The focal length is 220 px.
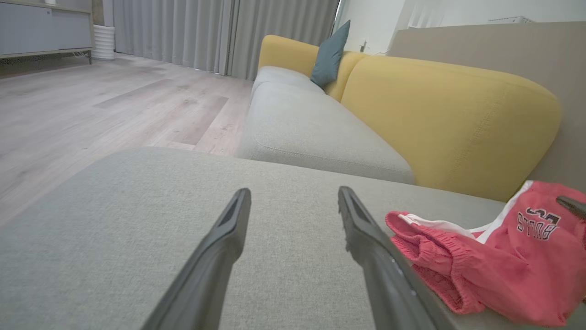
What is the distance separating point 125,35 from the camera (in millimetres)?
3027

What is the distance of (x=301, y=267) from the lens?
240 millimetres

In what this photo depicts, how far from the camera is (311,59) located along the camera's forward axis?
2.615 m

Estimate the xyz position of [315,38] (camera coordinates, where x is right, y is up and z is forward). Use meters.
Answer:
(0.331, 2.045, 3.325)

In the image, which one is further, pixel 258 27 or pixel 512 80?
pixel 258 27

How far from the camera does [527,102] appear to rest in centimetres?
56.2

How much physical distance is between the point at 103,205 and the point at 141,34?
3929 mm

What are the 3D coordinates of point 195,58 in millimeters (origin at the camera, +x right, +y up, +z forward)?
(-1447, 1725, 3266)

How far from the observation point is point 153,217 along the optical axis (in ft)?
0.850

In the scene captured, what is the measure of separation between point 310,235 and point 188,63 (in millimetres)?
3819

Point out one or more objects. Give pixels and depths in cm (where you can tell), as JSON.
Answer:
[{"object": "shorts", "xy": [494, 261]}, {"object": "yellow backrest", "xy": [449, 119], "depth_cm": 67.8}]

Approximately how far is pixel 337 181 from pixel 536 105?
61.6 centimetres

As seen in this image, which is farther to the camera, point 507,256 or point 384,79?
point 384,79

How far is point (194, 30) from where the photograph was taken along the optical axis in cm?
309.9

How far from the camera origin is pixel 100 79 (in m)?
1.870

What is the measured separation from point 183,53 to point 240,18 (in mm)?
973

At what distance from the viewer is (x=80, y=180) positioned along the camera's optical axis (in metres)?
0.302

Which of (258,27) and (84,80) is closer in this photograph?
(84,80)
